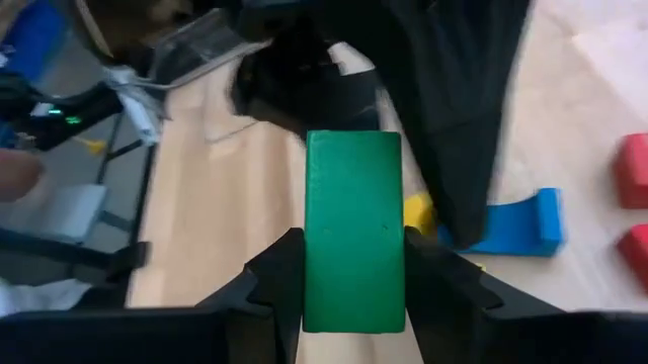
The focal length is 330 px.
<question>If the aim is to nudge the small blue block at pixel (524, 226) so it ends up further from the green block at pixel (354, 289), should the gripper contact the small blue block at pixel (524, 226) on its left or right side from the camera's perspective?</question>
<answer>left</answer>
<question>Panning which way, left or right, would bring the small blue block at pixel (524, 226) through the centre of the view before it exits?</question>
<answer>right</answer>
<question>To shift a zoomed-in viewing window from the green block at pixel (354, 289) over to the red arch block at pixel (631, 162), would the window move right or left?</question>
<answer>right</answer>
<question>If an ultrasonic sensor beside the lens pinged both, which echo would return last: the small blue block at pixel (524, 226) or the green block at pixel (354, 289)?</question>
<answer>the small blue block</answer>
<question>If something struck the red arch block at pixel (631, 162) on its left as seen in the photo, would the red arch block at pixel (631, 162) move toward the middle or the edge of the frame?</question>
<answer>the edge</answer>
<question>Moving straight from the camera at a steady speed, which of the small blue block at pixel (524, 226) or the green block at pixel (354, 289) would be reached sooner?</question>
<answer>the green block</answer>
